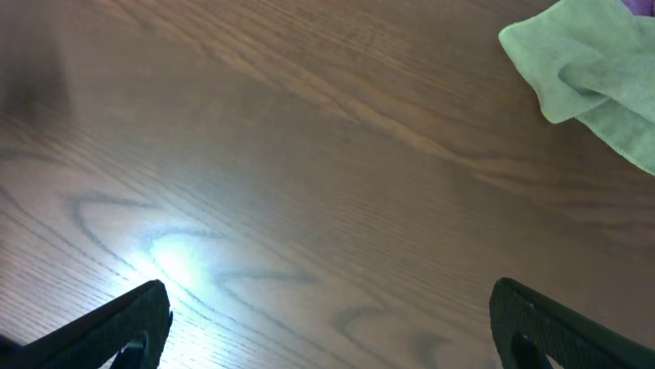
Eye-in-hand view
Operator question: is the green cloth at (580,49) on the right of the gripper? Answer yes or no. Yes.
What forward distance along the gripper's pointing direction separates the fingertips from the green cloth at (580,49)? ~31.7 cm.
